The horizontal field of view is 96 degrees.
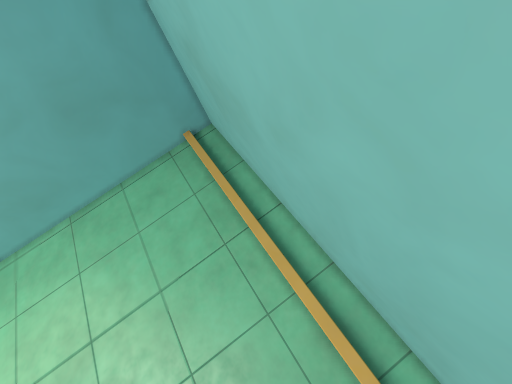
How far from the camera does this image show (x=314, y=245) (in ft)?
3.318

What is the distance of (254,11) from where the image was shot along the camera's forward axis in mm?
360

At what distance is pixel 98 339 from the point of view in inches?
40.52

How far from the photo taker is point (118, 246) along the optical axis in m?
1.246

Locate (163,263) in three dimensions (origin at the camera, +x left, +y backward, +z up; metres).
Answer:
(0.452, -1.136, -0.349)

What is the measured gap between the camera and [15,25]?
2.698 feet

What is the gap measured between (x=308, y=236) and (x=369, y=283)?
35.0 centimetres

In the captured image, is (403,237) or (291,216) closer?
(403,237)

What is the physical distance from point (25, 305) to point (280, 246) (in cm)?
135.3

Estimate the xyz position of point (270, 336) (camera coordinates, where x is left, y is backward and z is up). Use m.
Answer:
(-0.055, -0.884, -0.549)

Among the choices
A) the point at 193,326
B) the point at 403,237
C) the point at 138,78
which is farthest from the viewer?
the point at 138,78

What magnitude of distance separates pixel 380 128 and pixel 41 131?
4.589 ft

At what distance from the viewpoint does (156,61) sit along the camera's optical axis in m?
1.138

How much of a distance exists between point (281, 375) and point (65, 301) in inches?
43.21

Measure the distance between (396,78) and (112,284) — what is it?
1369 millimetres

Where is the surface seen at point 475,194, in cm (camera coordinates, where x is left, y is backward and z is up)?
(-21.7, -23.0, -0.2)

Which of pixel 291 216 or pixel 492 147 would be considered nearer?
pixel 492 147

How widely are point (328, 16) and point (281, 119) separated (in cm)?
27.8

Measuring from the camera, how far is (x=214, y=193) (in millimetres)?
1270

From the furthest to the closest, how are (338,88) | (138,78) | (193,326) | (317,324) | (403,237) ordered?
(138,78)
(193,326)
(317,324)
(403,237)
(338,88)

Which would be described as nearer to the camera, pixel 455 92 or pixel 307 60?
pixel 455 92

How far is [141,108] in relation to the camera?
1.246 metres

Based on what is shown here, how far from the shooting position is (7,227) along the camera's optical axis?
4.186ft
